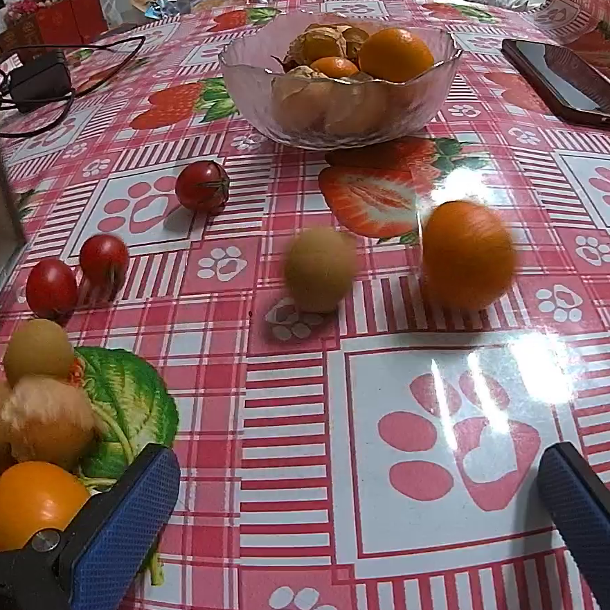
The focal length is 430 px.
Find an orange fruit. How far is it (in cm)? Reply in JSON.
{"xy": [465, 241], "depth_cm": 12.0}
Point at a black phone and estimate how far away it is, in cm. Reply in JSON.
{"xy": [577, 94], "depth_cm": 24.4}
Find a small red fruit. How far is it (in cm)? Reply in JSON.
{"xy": [50, 288], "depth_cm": 13.2}
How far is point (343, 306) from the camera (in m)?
0.143
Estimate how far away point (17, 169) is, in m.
0.220
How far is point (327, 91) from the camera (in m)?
0.162
